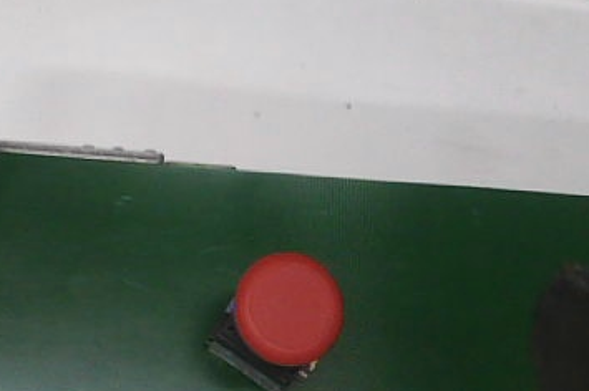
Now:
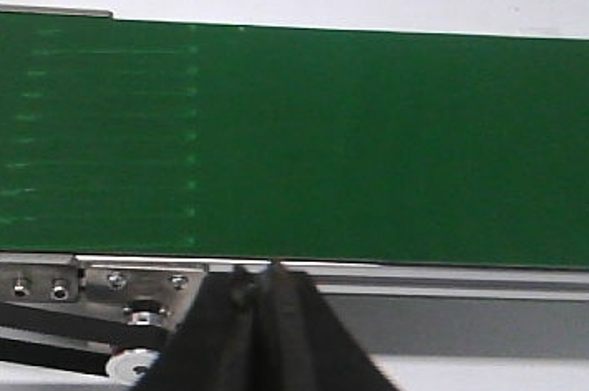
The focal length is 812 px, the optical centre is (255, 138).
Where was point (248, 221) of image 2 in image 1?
out of view
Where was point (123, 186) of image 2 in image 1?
out of view
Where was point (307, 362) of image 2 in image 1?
on the gripper
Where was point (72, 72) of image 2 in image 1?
[123, 250]
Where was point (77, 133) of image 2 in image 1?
[132, 348]
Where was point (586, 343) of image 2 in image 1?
out of view
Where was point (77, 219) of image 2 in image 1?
out of view
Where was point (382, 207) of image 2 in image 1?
out of view
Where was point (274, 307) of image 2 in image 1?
on the gripper
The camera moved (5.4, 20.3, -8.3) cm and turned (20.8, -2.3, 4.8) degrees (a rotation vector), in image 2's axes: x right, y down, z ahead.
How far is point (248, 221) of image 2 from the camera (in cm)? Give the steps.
In image 1: out of view, so can't triangulate
Depth by eye ≈ 33.8 cm
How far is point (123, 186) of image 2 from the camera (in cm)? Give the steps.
In image 1: out of view, so can't triangulate
Depth by eye ≈ 34.4 cm
